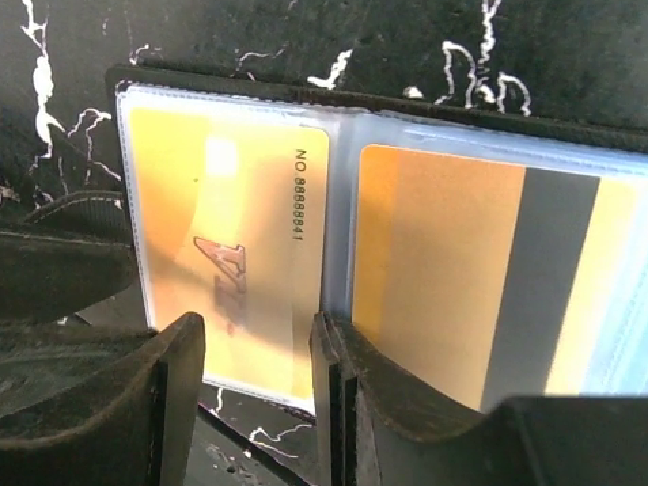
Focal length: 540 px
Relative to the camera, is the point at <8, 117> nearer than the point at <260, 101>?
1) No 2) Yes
1)
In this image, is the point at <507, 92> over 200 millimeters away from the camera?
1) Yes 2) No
2)
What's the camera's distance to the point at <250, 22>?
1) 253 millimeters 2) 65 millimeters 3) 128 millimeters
3)
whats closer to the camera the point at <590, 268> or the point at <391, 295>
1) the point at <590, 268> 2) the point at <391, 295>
1)
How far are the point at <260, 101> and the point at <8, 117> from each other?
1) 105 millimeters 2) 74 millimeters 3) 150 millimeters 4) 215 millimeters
1)
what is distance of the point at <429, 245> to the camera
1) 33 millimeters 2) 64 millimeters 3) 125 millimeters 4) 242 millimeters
3)
